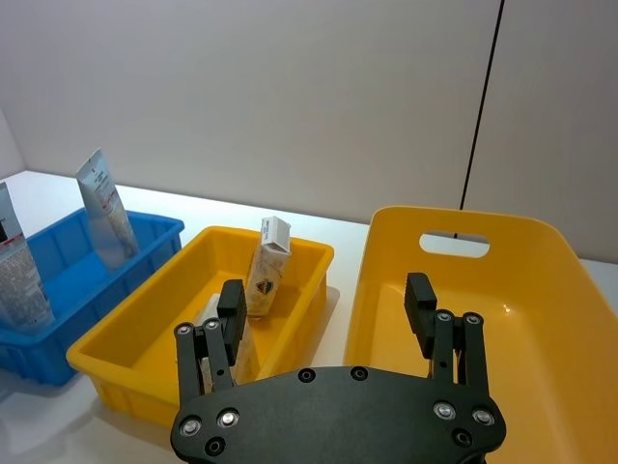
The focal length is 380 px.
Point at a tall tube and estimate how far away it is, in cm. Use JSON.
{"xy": [107, 209], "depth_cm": 44.6}
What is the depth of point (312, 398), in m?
0.111
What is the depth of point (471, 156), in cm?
56.9
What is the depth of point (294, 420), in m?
0.105
